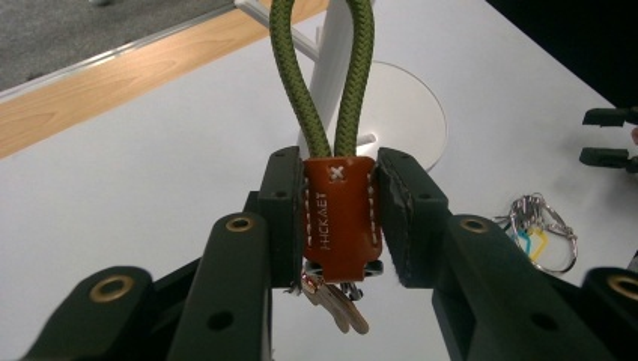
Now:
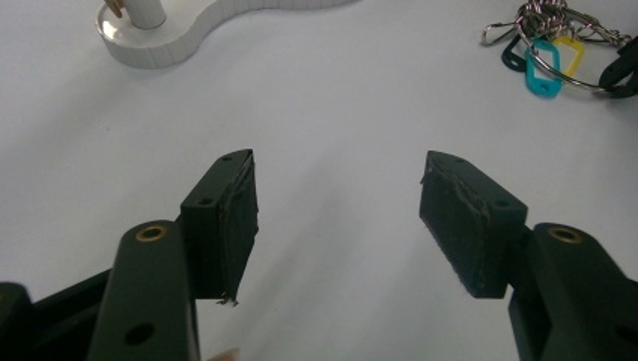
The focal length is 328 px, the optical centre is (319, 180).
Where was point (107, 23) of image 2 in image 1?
hidden
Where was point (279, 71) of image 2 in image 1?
hidden
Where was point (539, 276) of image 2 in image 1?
on the gripper
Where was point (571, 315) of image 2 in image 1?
on the gripper
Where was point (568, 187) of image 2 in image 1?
hidden
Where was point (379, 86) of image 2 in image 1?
hidden
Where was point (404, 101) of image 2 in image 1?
hidden
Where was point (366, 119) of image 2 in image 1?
hidden
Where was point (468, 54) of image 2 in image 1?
hidden
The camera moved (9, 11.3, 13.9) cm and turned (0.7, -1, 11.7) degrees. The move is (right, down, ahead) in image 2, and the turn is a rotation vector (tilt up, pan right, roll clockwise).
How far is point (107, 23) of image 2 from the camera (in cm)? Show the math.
Same point in image 1: hidden, so can't triangulate
Estimated depth: about 19.3 cm
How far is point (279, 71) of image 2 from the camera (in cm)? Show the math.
Same point in image 1: hidden, so can't triangulate
Estimated depth: about 20.3 cm
